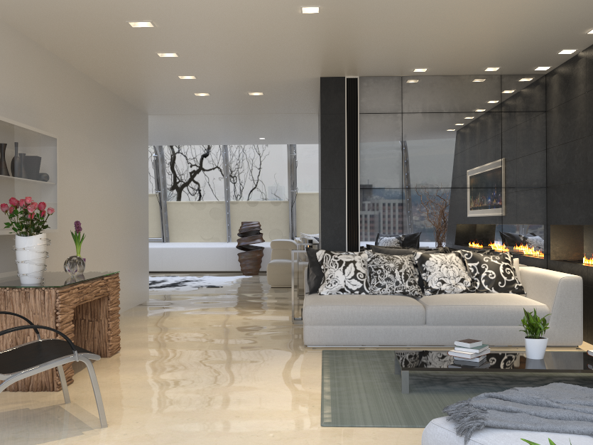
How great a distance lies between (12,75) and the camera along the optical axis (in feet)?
17.7

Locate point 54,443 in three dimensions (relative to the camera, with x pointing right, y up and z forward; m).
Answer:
(-1.32, -1.21, 3.43)

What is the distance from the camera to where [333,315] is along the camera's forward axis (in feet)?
19.6

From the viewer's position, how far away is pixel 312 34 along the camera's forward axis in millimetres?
5699

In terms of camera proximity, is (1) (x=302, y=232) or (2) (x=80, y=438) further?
(1) (x=302, y=232)

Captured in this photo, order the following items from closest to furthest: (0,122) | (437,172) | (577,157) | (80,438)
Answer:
(80,438) < (0,122) < (577,157) < (437,172)

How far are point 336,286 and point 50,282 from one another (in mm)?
2850

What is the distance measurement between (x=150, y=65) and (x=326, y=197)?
2453 millimetres

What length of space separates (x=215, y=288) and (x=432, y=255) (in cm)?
576

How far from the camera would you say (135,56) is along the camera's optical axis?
6407 mm

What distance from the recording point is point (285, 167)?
1503cm

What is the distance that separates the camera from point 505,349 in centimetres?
594

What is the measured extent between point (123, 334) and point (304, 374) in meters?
2.66

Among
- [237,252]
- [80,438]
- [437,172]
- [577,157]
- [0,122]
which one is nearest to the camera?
[80,438]

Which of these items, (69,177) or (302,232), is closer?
(69,177)

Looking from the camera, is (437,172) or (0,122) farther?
(437,172)

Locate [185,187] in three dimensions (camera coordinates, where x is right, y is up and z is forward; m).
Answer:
(-2.68, 0.85, 15.23)

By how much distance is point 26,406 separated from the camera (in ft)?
13.6

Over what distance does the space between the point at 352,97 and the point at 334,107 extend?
239 millimetres

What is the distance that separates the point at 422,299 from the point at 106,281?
3.07 m

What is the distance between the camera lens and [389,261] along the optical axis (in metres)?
6.57

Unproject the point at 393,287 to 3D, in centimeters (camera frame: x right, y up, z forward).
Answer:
(99, -66, 644)

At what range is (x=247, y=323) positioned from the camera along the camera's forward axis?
7.54 meters
